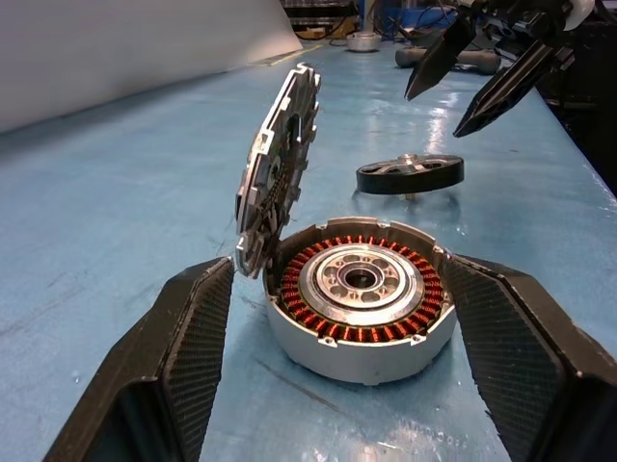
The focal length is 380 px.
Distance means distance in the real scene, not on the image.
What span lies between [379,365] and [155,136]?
42.0 cm

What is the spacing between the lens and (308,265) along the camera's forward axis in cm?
19.0

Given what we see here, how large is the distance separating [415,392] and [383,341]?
1.12 inches

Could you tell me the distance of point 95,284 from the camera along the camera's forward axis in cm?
22.4

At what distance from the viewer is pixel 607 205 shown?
28.9 centimetres

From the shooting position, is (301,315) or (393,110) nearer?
(301,315)

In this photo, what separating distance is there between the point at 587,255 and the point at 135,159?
15.90 inches

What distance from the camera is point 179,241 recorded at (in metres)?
0.262

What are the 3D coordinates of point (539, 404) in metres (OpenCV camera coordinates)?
(0.040, 0.029, 0.065)

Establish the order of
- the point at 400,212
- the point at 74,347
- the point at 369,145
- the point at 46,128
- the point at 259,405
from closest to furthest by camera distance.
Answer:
1. the point at 259,405
2. the point at 74,347
3. the point at 400,212
4. the point at 369,145
5. the point at 46,128

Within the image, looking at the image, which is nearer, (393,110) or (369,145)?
(369,145)

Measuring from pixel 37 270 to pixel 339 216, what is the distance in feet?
0.672

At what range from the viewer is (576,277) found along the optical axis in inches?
8.55

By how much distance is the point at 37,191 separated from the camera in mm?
338

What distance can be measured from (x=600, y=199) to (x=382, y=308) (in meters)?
0.247

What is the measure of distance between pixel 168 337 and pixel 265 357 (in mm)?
115

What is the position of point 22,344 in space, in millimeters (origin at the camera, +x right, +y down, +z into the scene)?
(-143, 53, 186)

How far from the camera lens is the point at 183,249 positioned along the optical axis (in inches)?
9.95

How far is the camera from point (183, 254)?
247 millimetres

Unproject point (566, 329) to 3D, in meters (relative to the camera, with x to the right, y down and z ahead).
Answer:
(0.045, 0.016, 0.066)

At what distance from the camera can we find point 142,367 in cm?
6.2

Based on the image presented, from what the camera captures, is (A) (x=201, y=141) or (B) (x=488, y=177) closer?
(B) (x=488, y=177)

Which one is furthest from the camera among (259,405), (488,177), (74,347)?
(488,177)
